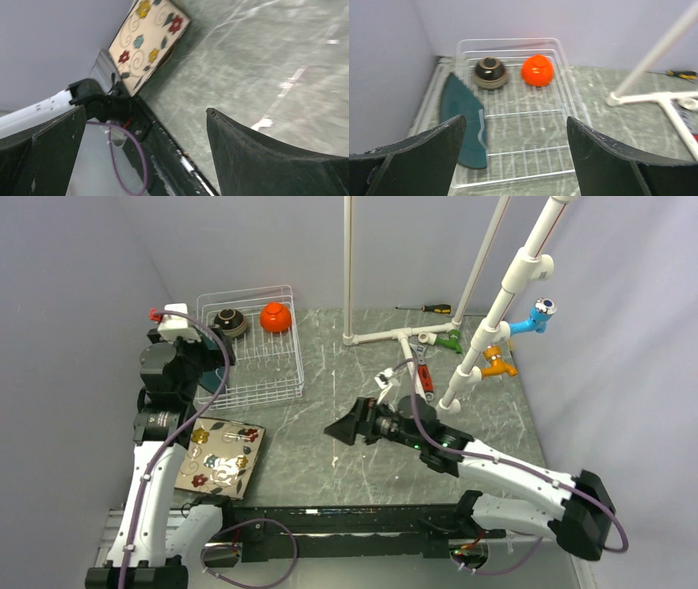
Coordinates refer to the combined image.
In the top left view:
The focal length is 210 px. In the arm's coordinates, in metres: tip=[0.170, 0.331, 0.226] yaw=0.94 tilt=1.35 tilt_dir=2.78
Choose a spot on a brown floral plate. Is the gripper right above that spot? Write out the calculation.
Brown floral plate: pixel (149, 34)
Going straight down, the gripper lands at: (268, 135)
Offset right in the picture ≈ -0.201 m
Offset up in the picture ≈ 0.243 m
Picture right, in the arm's axes = (cos(yaw), sin(yaw)) = (cos(0.94), sin(0.94)) = (0.590, 0.808)
Picture up, in the arm's axes = (-sin(yaw), cos(yaw)) = (-0.808, 0.590)
Move = offset right · picture right + offset up · picture up = -0.201 · (0.590, 0.808) + 0.243 · (-0.808, 0.590) = (-0.315, -0.019) m
New position = tip + move = (0.170, 0.331) + (-0.315, -0.019) = (-0.145, 0.312) m
Distance to move = √((-0.315)² + (-0.019)²) = 0.316 m
Lined up (within 0.02 m)? 0.316 ≥ 0.02, so no
